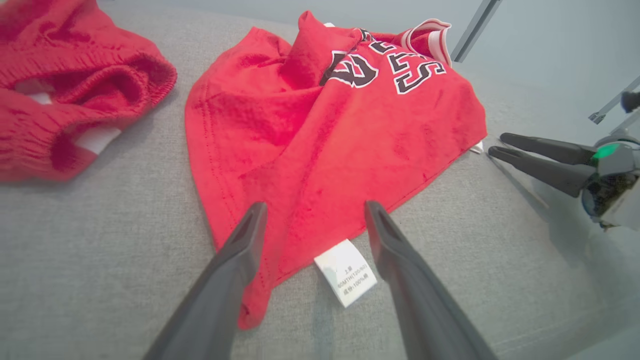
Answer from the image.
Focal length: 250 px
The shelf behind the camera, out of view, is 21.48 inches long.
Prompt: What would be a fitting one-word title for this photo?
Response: Laundry

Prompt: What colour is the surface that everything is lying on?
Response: The surface is grey.

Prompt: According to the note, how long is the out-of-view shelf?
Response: 21.48 inches

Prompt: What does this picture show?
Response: A wrist camera looks down past dark gripper fingers at red garments on a grey surface, with another gripper at the right.

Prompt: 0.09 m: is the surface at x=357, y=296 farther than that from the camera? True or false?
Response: True

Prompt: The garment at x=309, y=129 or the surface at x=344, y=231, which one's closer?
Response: In the comparison between the surface at x=344, y=231 and the garment at x=309, y=129, the closer to the camera is the surface at x=344, y=231.

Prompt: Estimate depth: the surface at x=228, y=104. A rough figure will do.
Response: The surface at x=228, y=104 appears at a camera distance of 0.18 m.

